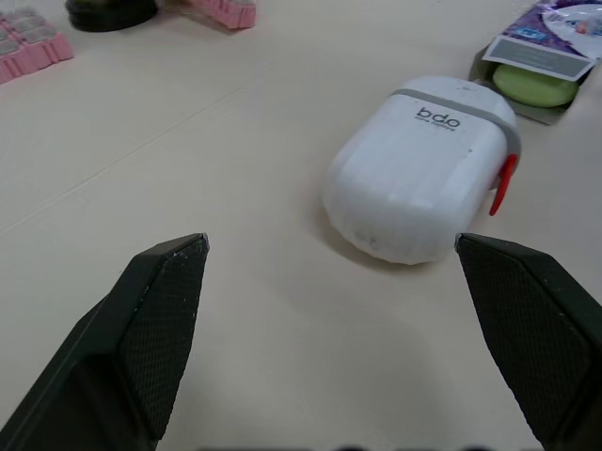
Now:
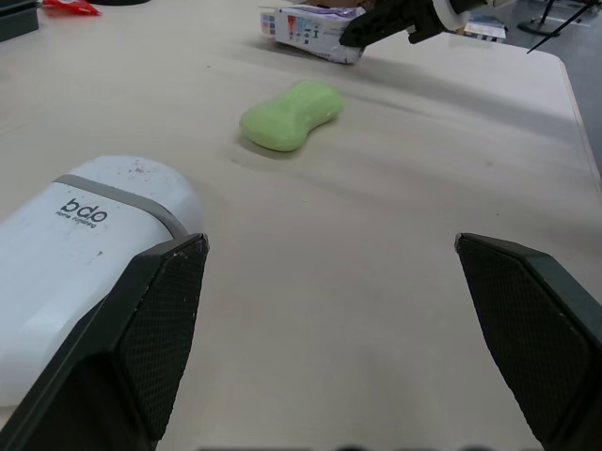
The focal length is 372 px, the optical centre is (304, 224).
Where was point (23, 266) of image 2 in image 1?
[412, 154]
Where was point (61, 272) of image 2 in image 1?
[445, 162]
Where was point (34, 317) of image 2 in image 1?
[441, 192]
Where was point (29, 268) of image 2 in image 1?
[417, 156]
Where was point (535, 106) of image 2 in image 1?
out of view
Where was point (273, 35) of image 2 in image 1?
out of view
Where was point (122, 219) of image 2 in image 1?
[474, 126]
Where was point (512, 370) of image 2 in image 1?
on the gripper
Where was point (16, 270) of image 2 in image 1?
[408, 157]
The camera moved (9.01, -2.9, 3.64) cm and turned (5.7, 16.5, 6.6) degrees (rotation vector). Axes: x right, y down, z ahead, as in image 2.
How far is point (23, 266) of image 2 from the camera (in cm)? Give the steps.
In image 1: (412, 154)
Lens distortion: too large to triangulate
Estimated depth ≈ 12.1 cm
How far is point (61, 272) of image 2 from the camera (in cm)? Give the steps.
In image 1: (445, 162)
Lens distortion: small
Corrected for the turn = (445, 162) rotated by (-5.7, -16.5, -6.6) degrees = (326, 194)
Shift in x = 326 - 61 = 265 px
Pixels from centre = 326 - 304 = 22 px
Depth = (focal length × move right - pixels from centre × move ahead) / shift = (372 × 9.01 - 22 × 3.64) / 265 = (3351.72 - 80.08) / 265 = 3271.64 / 265 = 12.3 cm
